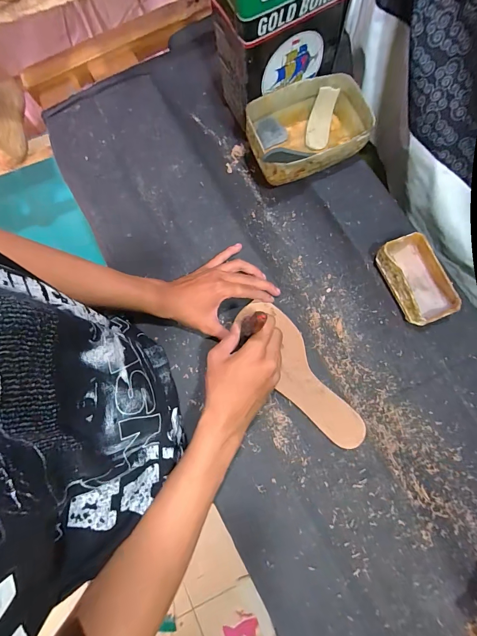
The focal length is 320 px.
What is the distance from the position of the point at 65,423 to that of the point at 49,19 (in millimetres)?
1167

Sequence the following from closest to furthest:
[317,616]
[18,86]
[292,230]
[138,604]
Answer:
[138,604]
[317,616]
[292,230]
[18,86]

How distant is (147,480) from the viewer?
1.114ft

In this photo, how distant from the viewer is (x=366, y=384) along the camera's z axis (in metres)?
0.483

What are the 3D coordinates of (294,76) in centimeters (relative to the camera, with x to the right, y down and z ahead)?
(8.7, -37.2, 49.3)

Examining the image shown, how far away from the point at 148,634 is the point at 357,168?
0.650 meters

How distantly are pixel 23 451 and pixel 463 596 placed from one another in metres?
0.543

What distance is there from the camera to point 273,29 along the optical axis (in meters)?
0.406

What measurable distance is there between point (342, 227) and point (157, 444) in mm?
422

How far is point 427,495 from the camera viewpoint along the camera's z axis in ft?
1.470

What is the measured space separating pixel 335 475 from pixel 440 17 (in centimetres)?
71.5

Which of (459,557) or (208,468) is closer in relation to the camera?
(208,468)

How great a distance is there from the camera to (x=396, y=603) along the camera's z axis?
1.324 feet

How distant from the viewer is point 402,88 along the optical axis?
0.691 metres

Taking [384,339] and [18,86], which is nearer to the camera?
[384,339]

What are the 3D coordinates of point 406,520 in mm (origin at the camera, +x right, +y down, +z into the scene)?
(222, 269, 425)

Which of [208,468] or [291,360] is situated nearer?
[208,468]

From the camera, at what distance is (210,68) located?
1.964ft

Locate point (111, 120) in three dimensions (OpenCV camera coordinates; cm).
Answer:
(-22.9, -35.6, 57.9)

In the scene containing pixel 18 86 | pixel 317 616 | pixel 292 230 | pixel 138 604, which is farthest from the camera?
pixel 18 86

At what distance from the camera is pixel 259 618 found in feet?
3.813

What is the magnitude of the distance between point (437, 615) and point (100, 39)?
1050mm

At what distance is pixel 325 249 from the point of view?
534 millimetres
